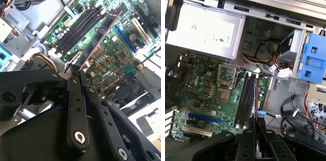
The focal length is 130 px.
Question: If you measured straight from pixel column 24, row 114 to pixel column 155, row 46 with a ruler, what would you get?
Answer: 38.2 cm

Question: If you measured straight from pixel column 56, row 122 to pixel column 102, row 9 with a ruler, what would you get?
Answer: 31.9 cm

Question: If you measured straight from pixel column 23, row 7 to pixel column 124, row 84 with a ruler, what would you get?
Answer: 30.8 cm

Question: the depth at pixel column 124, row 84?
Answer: 34.8 cm

